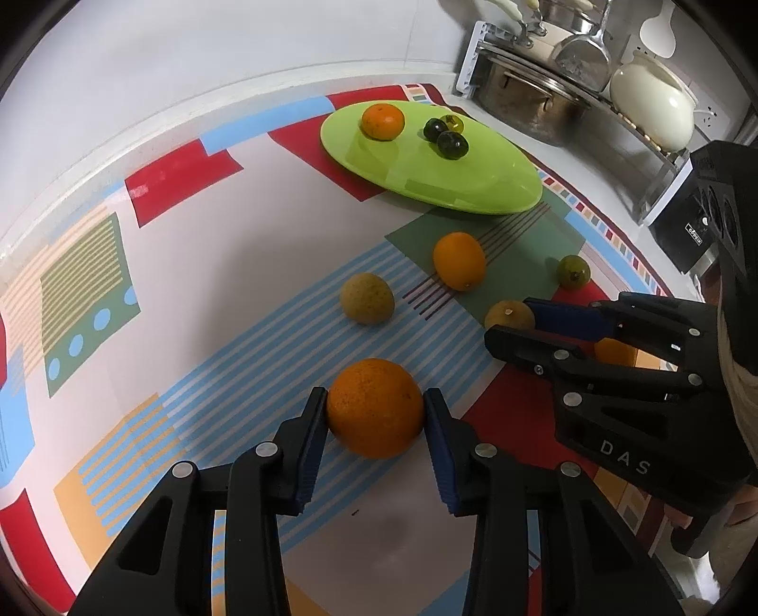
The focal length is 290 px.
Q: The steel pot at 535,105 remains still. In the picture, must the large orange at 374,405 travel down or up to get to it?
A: Up
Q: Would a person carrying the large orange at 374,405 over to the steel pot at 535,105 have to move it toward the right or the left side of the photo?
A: Right
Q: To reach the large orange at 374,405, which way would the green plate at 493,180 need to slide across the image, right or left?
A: Left
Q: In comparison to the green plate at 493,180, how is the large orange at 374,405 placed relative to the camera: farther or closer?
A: Closer
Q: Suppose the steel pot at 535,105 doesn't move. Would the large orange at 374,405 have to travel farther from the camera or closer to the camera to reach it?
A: Farther
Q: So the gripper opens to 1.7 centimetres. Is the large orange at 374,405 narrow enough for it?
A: No
